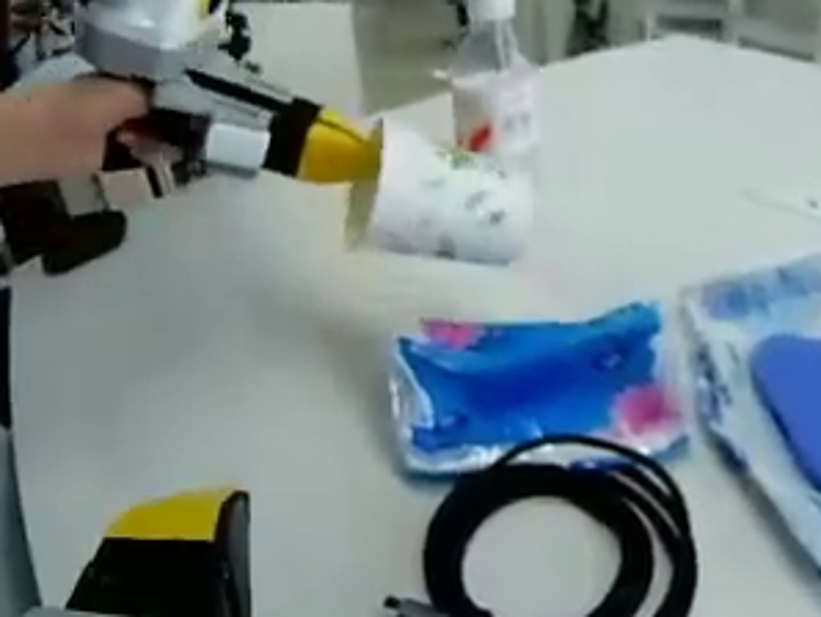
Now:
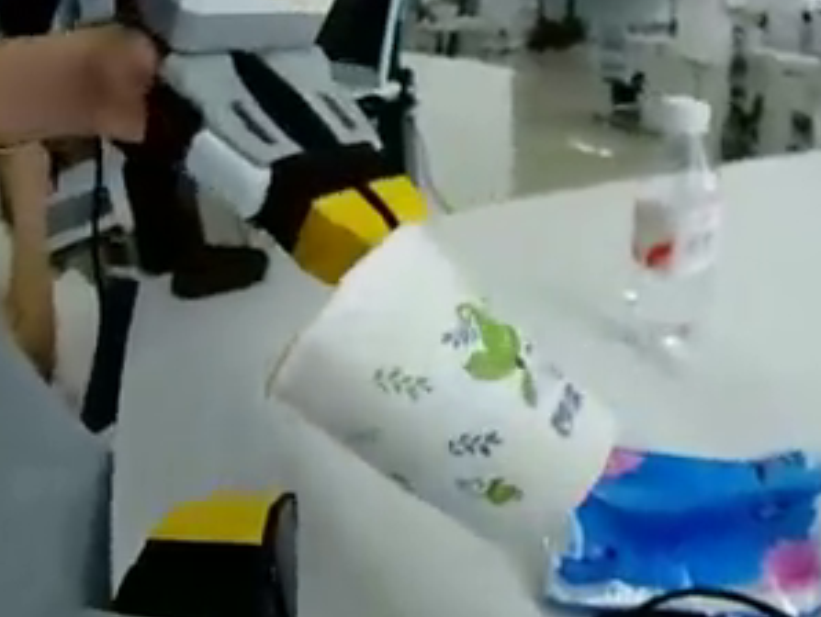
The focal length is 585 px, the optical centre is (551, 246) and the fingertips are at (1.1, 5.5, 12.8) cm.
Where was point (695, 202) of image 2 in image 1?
[507, 83]
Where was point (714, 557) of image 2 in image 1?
[562, 408]
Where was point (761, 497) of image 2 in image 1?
[600, 344]
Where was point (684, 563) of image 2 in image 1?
[533, 417]
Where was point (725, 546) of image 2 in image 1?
[572, 397]
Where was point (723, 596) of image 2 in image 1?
[574, 442]
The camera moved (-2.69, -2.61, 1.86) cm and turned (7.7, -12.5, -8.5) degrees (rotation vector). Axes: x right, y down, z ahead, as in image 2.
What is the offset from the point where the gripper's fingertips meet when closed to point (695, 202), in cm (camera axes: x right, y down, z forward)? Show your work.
Match in image 1: (507, 83)
Lens distortion: too large to triangulate
Depth by eye ≈ 37.1 cm
Right of the camera ≈ 9.3 cm
Down from the camera ≈ -2.8 cm
Offset = (right, down, depth) - fingertips = (9.3, -2.8, 37.1) - (1.1, 5.5, 12.8) = (8.2, -8.3, 24.3) cm
Is that point where the fingertips would close? no
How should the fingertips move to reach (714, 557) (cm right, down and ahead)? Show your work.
Match in image 1: (562, 408)
Lens distortion: too large to triangulate
Depth by eye ≈ 23.0 cm
Right of the camera ≈ 7.4 cm
Down from the camera ≈ 14.1 cm
Offset = (right, down, depth) - fingertips = (7.4, 14.1, 23.0) - (1.1, 5.5, 12.8) = (6.3, 8.6, 10.2) cm
Is that point where the fingertips would close? no
